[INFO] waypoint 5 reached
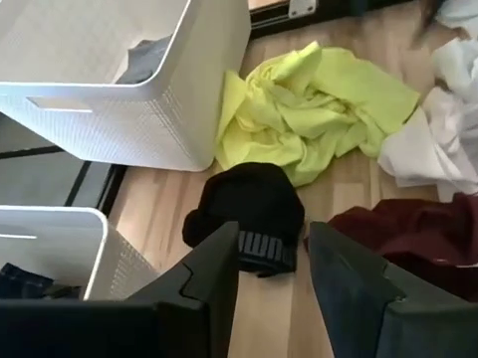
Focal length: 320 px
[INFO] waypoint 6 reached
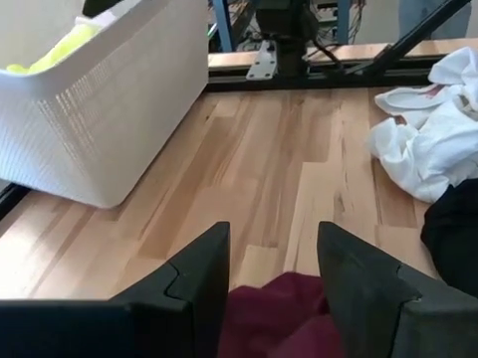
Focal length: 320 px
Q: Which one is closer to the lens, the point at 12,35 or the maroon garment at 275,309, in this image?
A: The maroon garment at 275,309 sits closer.
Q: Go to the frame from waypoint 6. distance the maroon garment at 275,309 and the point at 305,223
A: I get 12.1 cm.
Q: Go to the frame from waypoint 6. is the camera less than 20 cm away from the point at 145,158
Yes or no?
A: no
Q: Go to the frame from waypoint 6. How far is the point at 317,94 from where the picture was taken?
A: Looks like 56.8 cm.
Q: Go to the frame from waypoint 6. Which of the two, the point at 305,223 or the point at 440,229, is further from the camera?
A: That would be the point at 305,223.
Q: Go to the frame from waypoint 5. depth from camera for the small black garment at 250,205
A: Maybe 36.4 cm.
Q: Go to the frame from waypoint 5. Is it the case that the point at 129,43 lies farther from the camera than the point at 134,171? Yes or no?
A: yes
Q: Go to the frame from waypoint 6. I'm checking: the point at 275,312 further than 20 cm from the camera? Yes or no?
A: yes
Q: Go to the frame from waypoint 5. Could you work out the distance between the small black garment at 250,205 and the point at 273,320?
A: Just about 13.1 cm.
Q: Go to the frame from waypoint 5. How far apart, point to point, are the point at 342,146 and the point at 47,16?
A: Best guess: 50.0 cm.
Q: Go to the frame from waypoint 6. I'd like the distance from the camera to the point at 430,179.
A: Around 34.2 cm.
